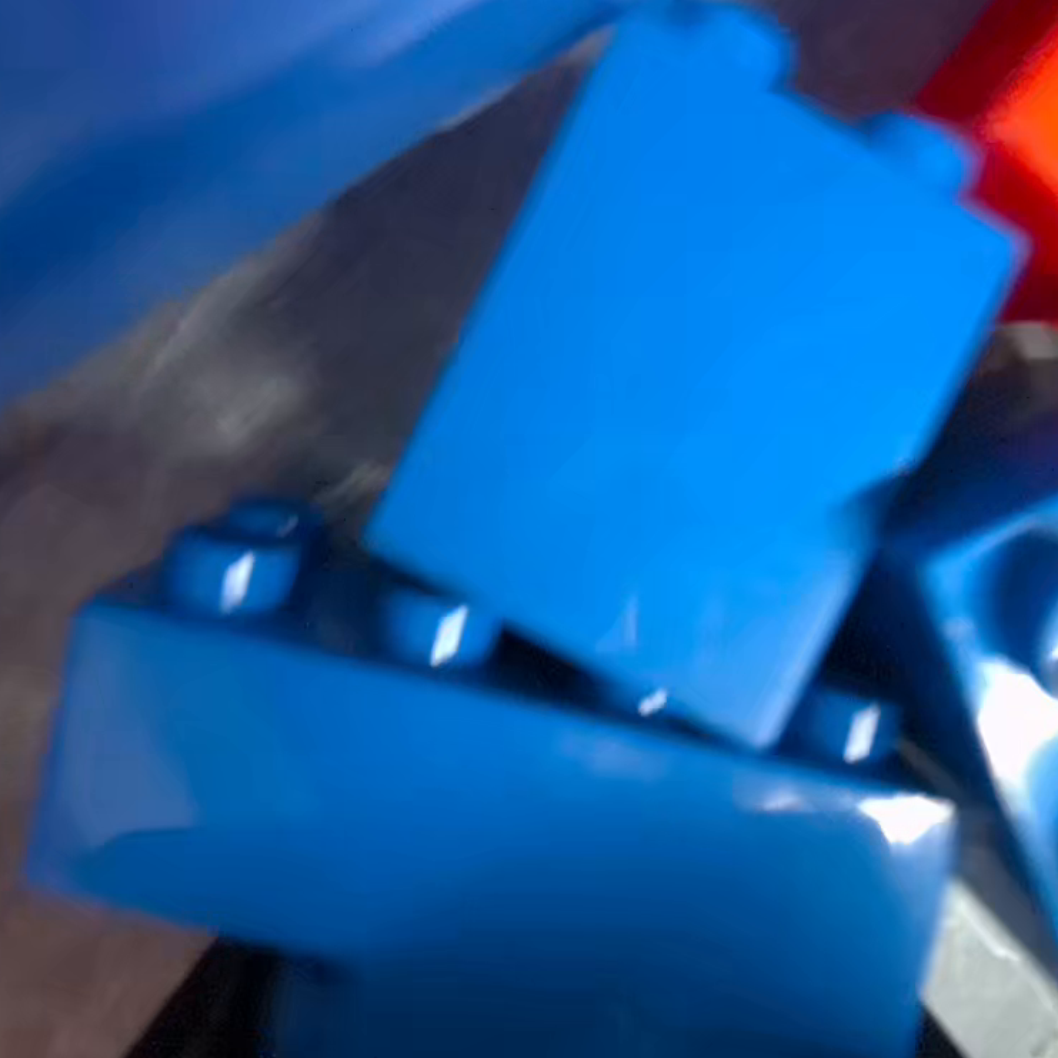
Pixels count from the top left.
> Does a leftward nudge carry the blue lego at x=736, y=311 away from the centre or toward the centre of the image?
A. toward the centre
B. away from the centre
A.
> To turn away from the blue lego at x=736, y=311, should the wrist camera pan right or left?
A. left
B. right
A.
